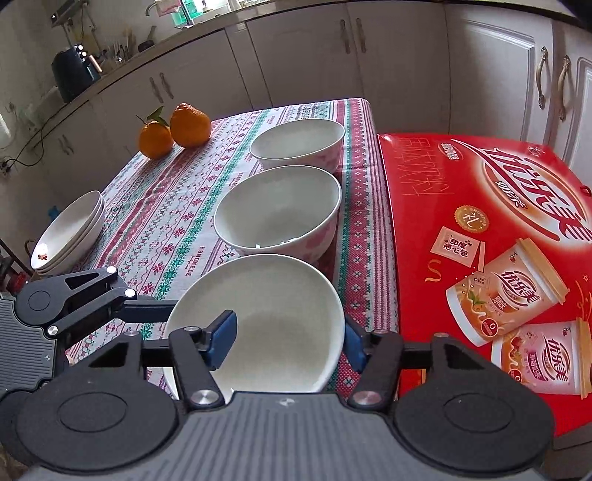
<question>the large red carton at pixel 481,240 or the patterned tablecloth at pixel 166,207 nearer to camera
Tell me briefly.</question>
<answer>The large red carton is closer to the camera.</answer>
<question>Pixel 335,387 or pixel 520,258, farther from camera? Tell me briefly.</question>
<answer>Pixel 520,258 is farther.</answer>
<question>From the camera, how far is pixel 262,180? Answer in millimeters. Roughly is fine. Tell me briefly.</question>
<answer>The camera is 262 mm from pixel 262,180.</answer>
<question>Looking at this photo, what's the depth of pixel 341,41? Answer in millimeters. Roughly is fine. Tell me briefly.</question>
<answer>Looks like 785 mm.</answer>
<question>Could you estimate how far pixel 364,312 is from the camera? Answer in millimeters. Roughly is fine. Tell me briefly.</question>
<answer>About 195 mm.</answer>
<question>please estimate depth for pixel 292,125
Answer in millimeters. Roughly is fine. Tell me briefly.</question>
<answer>Roughly 335 mm from the viewpoint.</answer>
